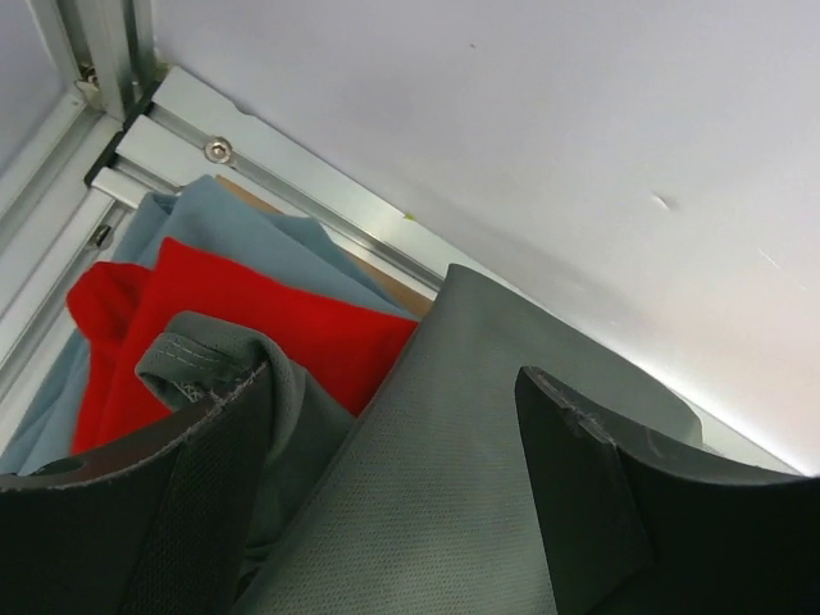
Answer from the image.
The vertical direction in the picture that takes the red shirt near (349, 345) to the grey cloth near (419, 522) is down.
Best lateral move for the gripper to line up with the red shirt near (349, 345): left.
